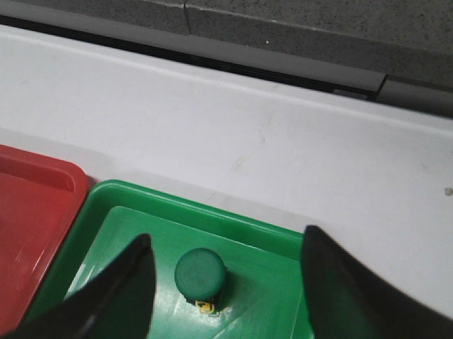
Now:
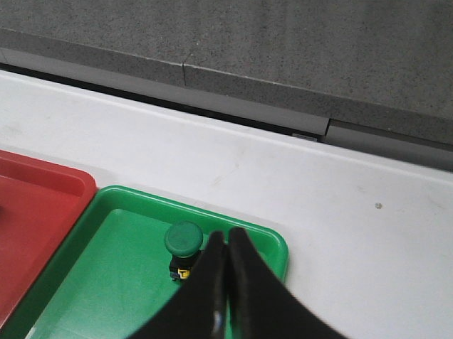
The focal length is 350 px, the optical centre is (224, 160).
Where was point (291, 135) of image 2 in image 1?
[332, 92]
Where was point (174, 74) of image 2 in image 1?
[173, 20]
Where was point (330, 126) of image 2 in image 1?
[388, 81]
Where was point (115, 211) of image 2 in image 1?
[114, 209]
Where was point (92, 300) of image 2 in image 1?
hidden
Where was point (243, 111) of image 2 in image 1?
[268, 62]
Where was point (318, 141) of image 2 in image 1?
[368, 99]
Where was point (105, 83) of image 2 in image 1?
[88, 29]
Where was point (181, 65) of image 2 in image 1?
[183, 6]
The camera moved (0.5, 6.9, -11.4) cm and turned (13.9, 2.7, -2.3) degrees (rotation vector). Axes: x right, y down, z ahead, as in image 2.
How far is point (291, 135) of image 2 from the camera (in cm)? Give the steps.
Match in image 1: (332, 92)
Lens distortion: small
With the camera's turn undone = (332, 92) rotated by (-13.9, -2.7, 2.3) degrees = (313, 182)
Parallax in y = 182 - 135 = 47 px
Pixels from centre = 182 - 160 = 22 px
Depth = (focal length * move down - pixels from centre * move ahead) / parallax = (350 * 6.9 - 22 * (-11.4)) / 47 = (2415 - (-250.8)) / 47 = 2665.8 / 47 = 56.7 cm
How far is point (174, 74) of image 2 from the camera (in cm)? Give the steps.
Match in image 1: (173, 20)
Lens distortion: small
With the camera's turn undone = (173, 20) rotated by (-13.9, -2.7, 2.3) degrees = (163, 109)
Parallax in y = 109 - 74 = 35 px
Pixels from centre = 109 - 160 = -51 px
Depth = (focal length * move down - pixels from centre * move ahead) / parallax = (350 * 6.9 - (-51) * (-11.4)) / 35 = (2415 - 581.4) / 35 = 1833.6 / 35 = 52.4 cm
